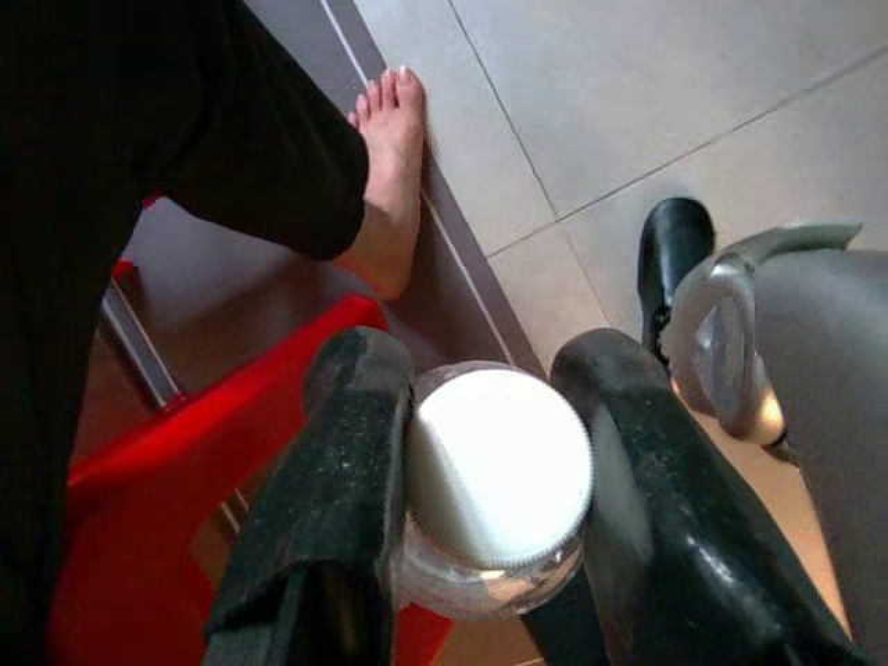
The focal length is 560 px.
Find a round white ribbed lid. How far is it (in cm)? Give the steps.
Pixel: (497, 472)
Endpoints: (498, 369), (498, 568)
Span in pixels = 568 − 369 = 199 px
True span ≈ 2.6 cm
Distance = focal length × true span / span in pixels = 560 × 2.6 / 199 = 7.3 cm
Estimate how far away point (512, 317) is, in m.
0.654
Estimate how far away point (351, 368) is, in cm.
8.1
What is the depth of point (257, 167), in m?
0.321
